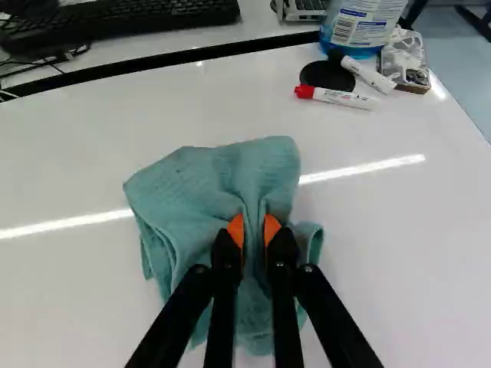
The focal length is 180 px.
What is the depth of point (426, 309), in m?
0.18
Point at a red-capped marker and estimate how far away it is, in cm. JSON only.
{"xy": [337, 96], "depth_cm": 27.1}
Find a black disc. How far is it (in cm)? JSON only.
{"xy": [327, 75], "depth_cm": 29.8}
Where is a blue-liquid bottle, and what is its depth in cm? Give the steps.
Location: (360, 26)
Edge pixels: (320, 29), (393, 29)
Apparent span = 393 − 320 = 73 px
Physical span ≈ 11.0 cm
Depth = focal length × physical span / apparent span = 180 × 11.0 / 73 = 27.1 cm
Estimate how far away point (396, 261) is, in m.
0.20
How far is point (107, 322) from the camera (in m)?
0.18
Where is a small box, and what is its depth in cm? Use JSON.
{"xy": [406, 64], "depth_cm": 29.5}
